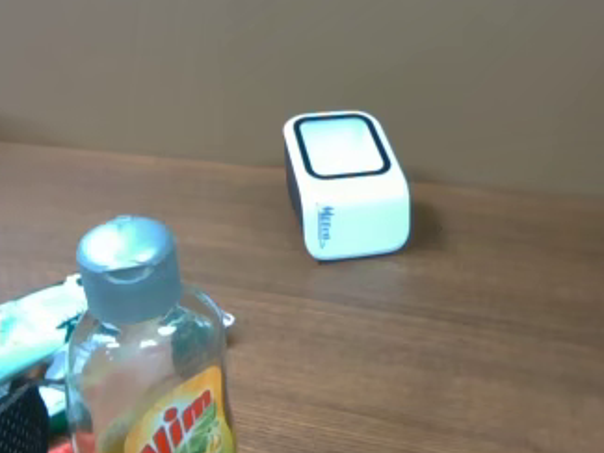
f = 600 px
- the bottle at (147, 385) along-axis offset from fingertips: 8.4 cm
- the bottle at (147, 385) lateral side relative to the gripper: Left
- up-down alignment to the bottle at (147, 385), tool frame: 6.7 cm down
